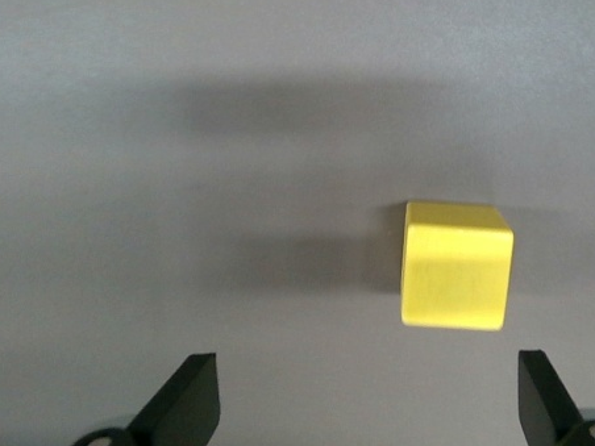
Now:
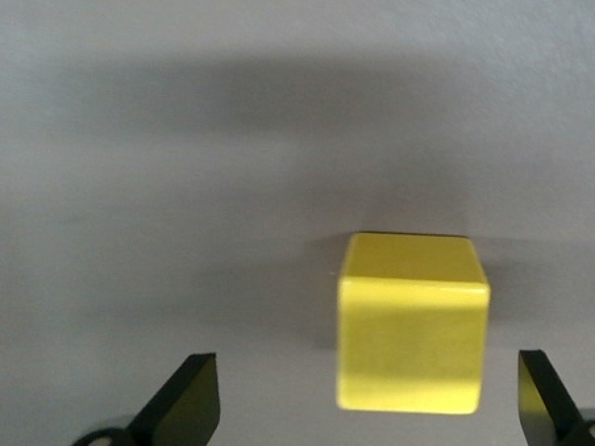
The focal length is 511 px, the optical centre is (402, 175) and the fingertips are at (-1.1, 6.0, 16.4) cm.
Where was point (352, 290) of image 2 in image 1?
[415, 233]
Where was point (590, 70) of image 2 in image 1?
[588, 82]
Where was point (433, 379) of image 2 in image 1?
[472, 301]
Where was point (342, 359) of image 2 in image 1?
[406, 286]
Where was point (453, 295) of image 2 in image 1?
[488, 240]
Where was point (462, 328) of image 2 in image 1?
[494, 265]
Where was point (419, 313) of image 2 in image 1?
[463, 252]
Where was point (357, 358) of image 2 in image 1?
[417, 284]
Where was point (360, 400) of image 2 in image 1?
[418, 316]
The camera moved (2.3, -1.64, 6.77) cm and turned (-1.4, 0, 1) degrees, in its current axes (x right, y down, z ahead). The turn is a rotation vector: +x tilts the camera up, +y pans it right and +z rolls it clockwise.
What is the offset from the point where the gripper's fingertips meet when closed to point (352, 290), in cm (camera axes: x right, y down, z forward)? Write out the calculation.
Same point in image 1: (415, 233)
Lens distortion: small
With the camera's turn undone = (415, 233) rotated by (1.4, 0, -1) degrees = (416, 220)
Shift in y = 220 − 290 = -70 px
Pixels from centre = 220 − 175 = 45 px
Depth = (focal length × move down − pixels from centre × move ahead) ÷ shift = (511 × (-1.64) − 45 × 6.77) ÷ (-70) = (-838.04 − 304.65) ÷ (-70) = -1142.69 ÷ (-70) = 16.3 cm
Right of the camera = (x − centre x) × depth ÷ focal length = (352 − 402) × 16.3 ÷ 511 = -1.6 cm
Down from the camera = (y − centre y) × depth ÷ focal length = (290 − 175) × 16.3 ÷ 511 = 3.7 cm
Offset = (right, down, depth) − fingertips = (-1.6, 3.7, 16.3) − (-1.1, 6.0, 16.4) = (-0.5, -2.3, -0.1) cm
Is that point where the fingertips would close? no
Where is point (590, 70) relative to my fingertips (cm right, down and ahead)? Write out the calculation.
Same point in image 1: (588, 82)
Lens distortion: small
With the camera's turn undone = (588, 82) rotated by (1.4, 0, -1) degrees = (587, 66)
Shift in y = 66 − 70 = -4 px, too small to triangulate
Depth ≈ 19.7 cm
Right of the camera = (x − centre x) × depth ÷ focal length = (590 − 402) × 19.7 ÷ 511 = 7.2 cm
Down from the camera = (y − centre y) × depth ÷ focal length = (70 − 175) × 19.7 ÷ 511 = -4.0 cm
Offset = (right, down, depth) − fingertips = (7.2, -4.0, 19.7) − (-1.1, 6.0, 16.4) = (8.3, -10.0, 3.3) cm
Is that point where the fingertips would close? no
